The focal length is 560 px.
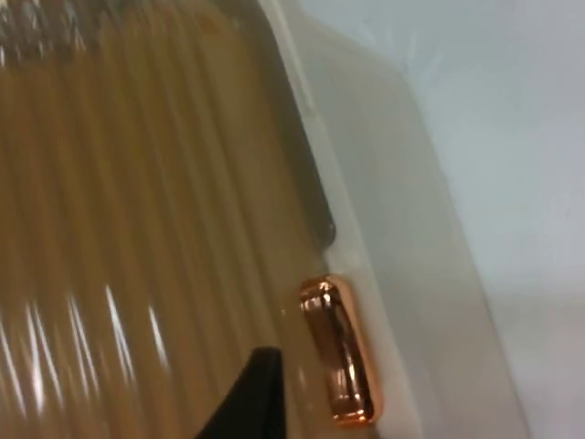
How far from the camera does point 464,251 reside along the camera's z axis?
270mm

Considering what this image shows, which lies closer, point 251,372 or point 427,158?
point 251,372

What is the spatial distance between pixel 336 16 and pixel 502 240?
0.155 metres

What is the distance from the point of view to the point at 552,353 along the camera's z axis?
0.831ft

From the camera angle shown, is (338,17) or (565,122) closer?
(565,122)

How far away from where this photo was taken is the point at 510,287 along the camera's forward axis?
26.3cm

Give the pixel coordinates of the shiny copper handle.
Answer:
[339,352]

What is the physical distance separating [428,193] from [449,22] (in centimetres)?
8.6

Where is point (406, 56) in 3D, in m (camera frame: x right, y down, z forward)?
(0.057, -0.090, 0.292)

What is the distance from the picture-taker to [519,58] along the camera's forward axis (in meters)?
0.256

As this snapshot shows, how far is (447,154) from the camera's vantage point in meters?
0.280

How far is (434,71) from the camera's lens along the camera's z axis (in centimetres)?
28.3

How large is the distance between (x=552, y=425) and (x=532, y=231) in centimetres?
8.8

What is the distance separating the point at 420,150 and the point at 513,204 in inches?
1.98

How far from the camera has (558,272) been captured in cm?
25.0

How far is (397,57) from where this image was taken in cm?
29.5

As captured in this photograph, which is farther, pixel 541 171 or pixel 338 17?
pixel 338 17

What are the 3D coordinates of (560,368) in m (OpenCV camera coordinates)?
(0.118, 0.062, 0.252)
